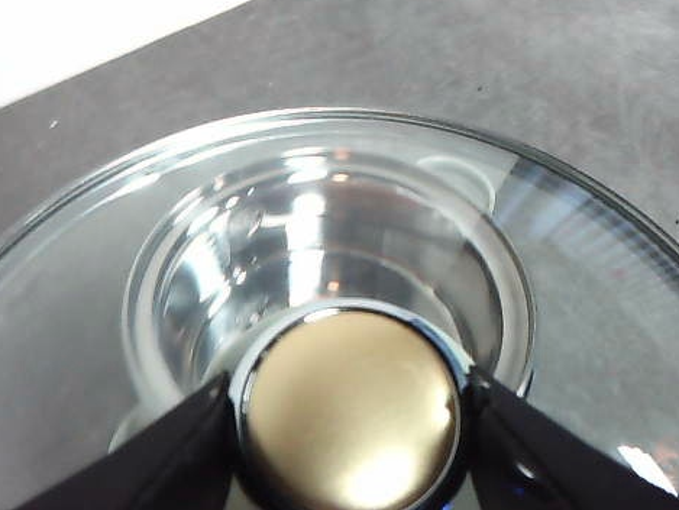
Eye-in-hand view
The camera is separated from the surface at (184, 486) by 3.8 inches.
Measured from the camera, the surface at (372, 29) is 30.3 inches away.
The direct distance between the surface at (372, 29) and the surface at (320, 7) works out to 2.9 inches.
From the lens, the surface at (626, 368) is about 19.4 inches away.
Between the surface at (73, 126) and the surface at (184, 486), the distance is 24.8 inches.
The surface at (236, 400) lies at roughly 4.3 inches from the camera.
